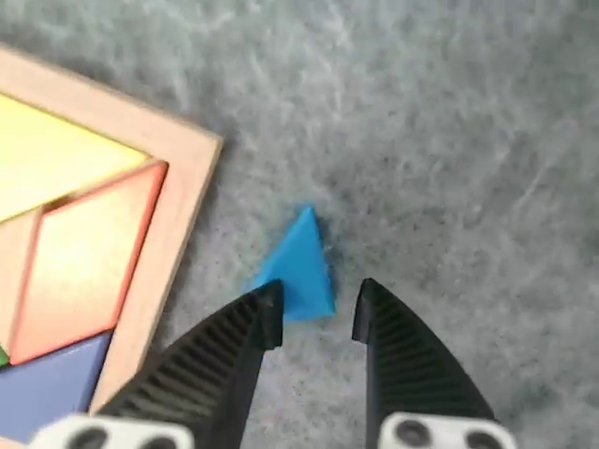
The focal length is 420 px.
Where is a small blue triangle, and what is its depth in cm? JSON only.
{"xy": [299, 267], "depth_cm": 11.6}
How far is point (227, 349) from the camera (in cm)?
9.5
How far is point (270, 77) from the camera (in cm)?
10.7
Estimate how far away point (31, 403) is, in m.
0.127
